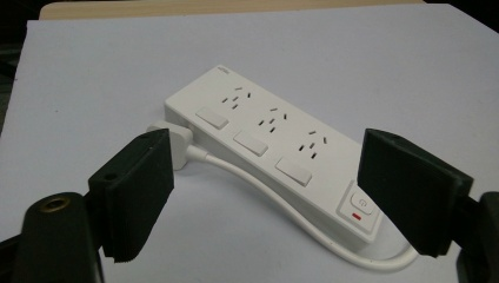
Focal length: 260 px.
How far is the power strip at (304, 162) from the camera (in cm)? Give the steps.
Physical span ≈ 21.0 cm
Opposite edges: (191, 83), (381, 217)
Apparent span = √((381 - 191)² + (217 - 83)²) = 232 px
Distance from the camera = focal length · physical span / apparent span = 260 · 21.0 / 232 = 23.5 cm
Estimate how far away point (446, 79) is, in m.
0.379
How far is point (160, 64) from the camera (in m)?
0.311
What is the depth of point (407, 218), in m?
0.081
